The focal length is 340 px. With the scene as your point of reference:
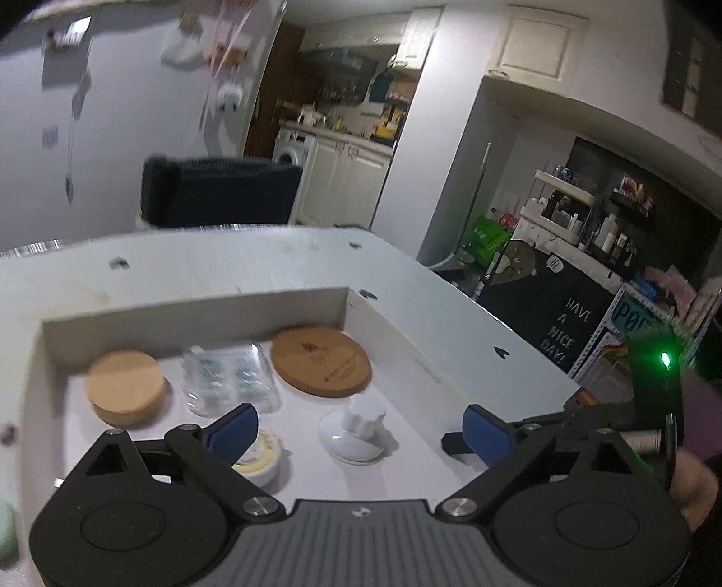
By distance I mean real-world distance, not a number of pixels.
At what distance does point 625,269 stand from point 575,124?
2.714ft

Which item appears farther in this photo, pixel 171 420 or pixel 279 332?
pixel 279 332

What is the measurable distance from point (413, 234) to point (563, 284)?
2.865 ft

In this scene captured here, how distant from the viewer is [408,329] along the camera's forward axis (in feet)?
1.404

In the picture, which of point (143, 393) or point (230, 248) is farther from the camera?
point (230, 248)

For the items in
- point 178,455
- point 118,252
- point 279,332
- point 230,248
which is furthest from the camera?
point 230,248

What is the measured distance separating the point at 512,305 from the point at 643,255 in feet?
2.469

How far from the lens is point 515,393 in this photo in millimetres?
375

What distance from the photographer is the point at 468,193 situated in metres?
1.735

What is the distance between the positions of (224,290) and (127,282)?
0.127m

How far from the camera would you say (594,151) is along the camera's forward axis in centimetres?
128.3

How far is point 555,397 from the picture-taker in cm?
39.3

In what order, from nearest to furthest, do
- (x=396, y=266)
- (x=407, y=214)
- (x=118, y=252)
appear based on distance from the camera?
(x=118, y=252) → (x=396, y=266) → (x=407, y=214)

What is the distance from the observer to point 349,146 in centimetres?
208.6

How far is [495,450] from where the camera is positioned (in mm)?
111

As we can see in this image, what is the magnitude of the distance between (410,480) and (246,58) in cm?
116.3

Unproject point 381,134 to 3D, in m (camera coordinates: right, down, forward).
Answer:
(0.132, -1.235, 1.882)

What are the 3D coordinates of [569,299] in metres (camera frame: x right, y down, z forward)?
(0.927, -0.134, 1.287)

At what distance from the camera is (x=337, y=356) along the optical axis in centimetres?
32.2

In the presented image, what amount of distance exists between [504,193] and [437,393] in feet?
6.504

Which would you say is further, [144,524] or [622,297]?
[622,297]

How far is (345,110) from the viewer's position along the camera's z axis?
2.661 metres

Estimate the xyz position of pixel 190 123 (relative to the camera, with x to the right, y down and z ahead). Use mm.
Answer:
(-525, -640, 803)
